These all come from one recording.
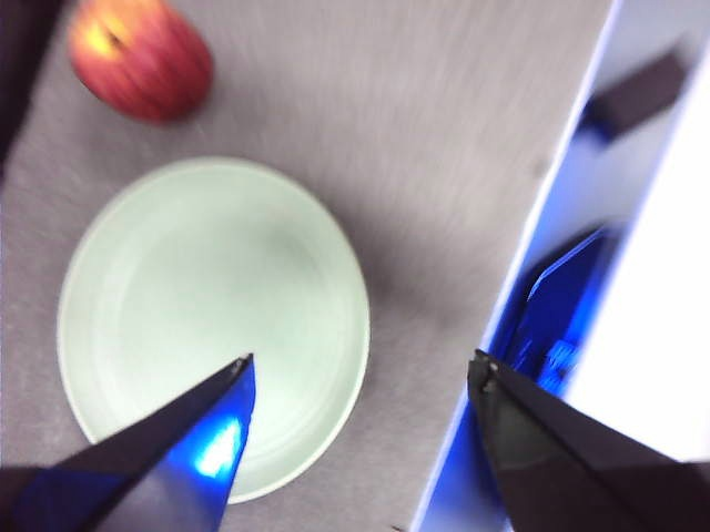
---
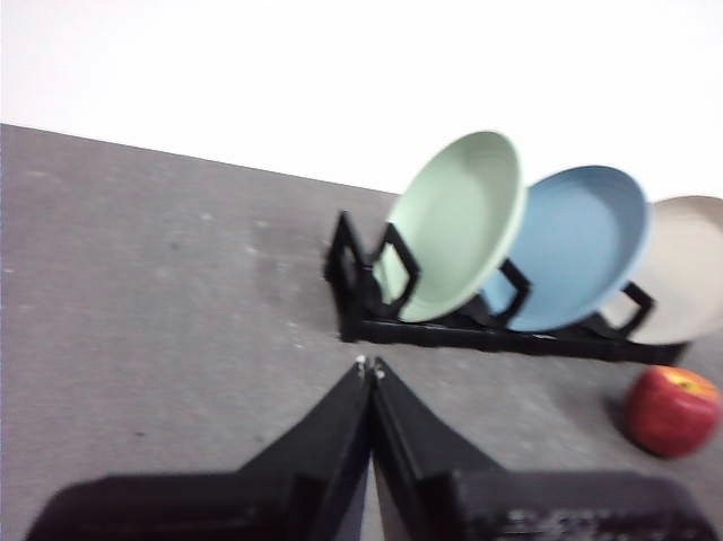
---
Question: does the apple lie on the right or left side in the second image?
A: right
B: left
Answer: A

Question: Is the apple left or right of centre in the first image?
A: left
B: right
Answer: A

